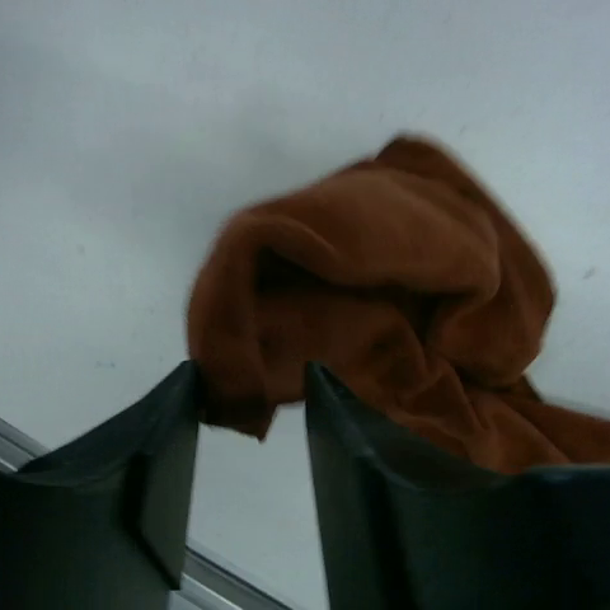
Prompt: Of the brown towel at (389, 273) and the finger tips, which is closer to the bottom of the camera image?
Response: The finger tips.

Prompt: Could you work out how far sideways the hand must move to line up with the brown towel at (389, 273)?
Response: Right: 5.6 cm.

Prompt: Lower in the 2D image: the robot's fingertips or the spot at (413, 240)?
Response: The robot's fingertips.

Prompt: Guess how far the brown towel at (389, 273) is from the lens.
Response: 20.7 cm.

